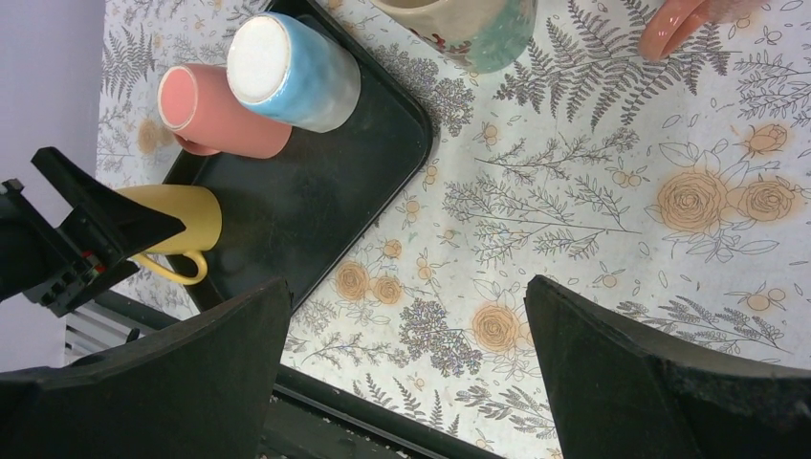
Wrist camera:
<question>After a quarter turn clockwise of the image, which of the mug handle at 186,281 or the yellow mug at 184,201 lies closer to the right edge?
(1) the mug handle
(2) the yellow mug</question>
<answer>(2) the yellow mug</answer>
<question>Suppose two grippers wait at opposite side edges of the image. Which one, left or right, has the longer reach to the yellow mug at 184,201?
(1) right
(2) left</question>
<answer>(1) right</answer>
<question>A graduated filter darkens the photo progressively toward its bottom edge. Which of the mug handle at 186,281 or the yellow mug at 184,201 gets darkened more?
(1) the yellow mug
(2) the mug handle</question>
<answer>(2) the mug handle</answer>
